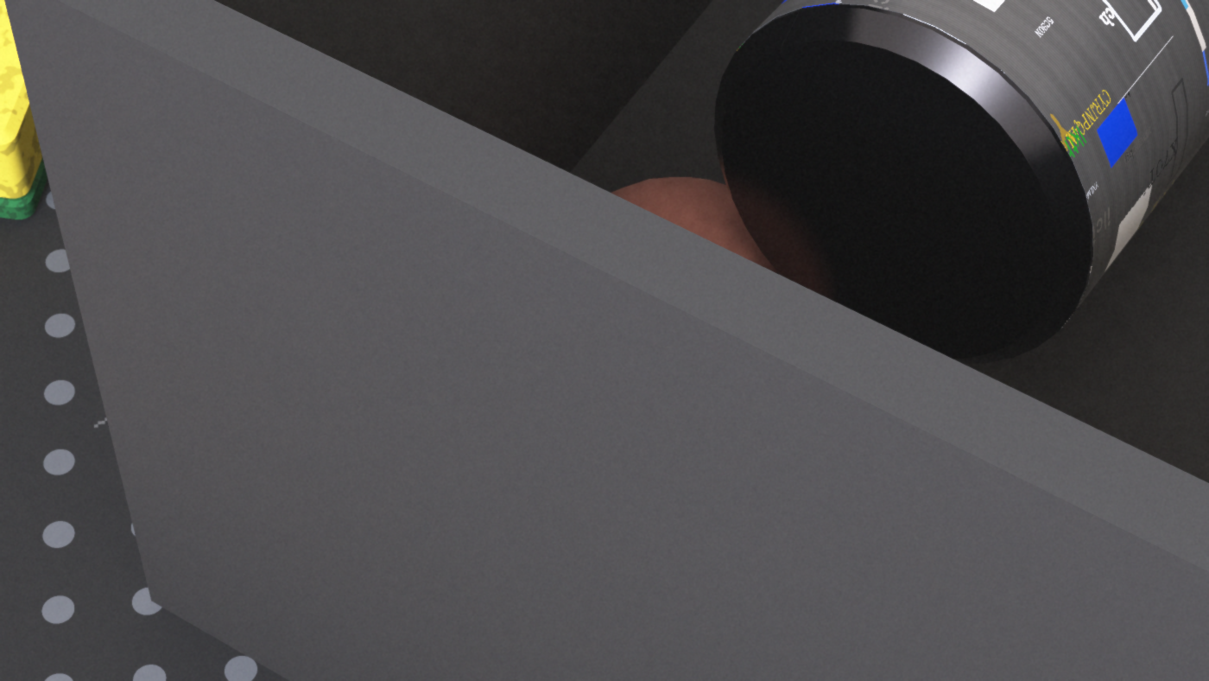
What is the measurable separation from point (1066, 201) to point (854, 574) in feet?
0.342

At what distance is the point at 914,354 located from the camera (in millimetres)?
334

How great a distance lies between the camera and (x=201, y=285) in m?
0.405

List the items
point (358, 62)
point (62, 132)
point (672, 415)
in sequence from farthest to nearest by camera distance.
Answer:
point (358, 62), point (62, 132), point (672, 415)

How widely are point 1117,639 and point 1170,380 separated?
0.691ft

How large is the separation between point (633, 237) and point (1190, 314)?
235mm

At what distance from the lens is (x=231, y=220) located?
15.19 inches

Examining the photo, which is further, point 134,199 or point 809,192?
point 809,192

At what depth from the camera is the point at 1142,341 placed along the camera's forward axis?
1.785 ft

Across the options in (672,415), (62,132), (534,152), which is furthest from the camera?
(534,152)

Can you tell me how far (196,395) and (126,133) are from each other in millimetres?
62

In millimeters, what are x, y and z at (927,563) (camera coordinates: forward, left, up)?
(348, -42, -29)

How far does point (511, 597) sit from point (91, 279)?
84mm

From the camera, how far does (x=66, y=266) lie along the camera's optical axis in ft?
1.827

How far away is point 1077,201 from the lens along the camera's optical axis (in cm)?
43.8

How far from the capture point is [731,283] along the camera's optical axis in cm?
34.0

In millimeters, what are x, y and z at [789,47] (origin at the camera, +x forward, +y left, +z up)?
(450, -31, 49)

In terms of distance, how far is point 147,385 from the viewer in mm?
441

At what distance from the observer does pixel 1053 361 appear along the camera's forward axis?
1.774 ft

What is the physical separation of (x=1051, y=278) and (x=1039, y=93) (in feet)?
0.108

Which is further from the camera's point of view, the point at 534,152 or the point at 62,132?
the point at 534,152

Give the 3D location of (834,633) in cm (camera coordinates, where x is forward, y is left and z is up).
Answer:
(37.4, -3.2, -4.1)

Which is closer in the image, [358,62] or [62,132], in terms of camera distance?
[62,132]
